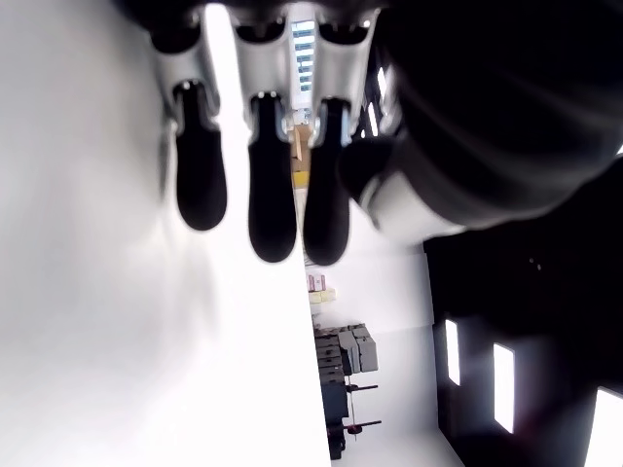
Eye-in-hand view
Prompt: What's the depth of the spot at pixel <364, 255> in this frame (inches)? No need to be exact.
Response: About 143 inches

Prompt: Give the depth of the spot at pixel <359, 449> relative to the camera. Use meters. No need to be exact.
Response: About 3.49 meters

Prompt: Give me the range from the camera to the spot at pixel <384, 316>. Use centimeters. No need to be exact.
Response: About 359 centimeters

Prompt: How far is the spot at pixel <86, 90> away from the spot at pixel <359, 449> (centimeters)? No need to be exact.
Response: About 405 centimeters

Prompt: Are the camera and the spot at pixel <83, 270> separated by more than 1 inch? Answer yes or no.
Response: Yes

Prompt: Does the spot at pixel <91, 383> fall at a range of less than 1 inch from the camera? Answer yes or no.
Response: No

